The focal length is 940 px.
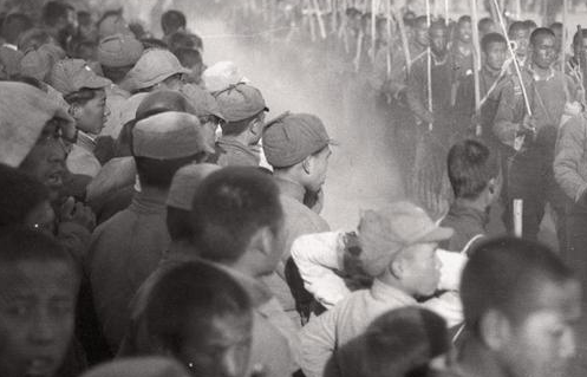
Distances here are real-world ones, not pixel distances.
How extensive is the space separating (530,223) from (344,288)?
4484 millimetres

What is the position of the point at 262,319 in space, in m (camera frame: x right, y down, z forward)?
(-0.09, 0.38, 2.75)

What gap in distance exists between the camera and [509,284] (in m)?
2.06

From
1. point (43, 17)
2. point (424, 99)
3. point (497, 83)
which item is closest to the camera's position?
point (497, 83)

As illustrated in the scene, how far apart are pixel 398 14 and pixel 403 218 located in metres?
13.4

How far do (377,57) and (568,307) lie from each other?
13588 millimetres

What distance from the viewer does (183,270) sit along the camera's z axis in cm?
247

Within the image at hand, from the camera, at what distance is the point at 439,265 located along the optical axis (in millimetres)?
3125

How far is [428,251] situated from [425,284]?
0.11 m

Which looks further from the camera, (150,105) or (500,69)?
(500,69)

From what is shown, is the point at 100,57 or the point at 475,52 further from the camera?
the point at 475,52

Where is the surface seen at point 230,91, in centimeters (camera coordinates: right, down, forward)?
(-35, -54, 523)

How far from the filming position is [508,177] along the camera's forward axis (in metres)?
7.90

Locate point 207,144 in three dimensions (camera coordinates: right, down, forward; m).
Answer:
(-0.37, -0.19, 4.08)

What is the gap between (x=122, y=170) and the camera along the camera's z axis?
445 cm

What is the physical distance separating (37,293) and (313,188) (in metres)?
2.17

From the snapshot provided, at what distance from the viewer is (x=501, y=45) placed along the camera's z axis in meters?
9.51

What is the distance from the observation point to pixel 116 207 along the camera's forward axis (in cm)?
423

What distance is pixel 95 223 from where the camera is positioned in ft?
13.6

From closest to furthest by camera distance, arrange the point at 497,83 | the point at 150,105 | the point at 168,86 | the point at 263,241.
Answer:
the point at 263,241 → the point at 150,105 → the point at 168,86 → the point at 497,83

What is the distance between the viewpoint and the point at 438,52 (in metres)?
11.1

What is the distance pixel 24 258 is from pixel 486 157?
93.1 inches

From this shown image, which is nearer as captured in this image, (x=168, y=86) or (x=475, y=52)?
(x=168, y=86)
